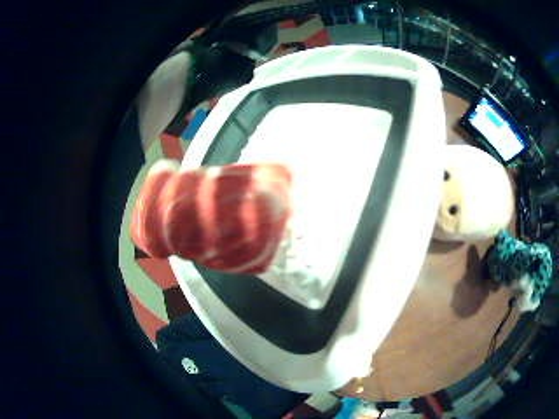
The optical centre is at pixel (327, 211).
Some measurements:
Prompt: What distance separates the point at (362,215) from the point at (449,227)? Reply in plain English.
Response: Approximately 99 millimetres.

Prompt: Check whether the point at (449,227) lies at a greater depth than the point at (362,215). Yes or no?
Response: no

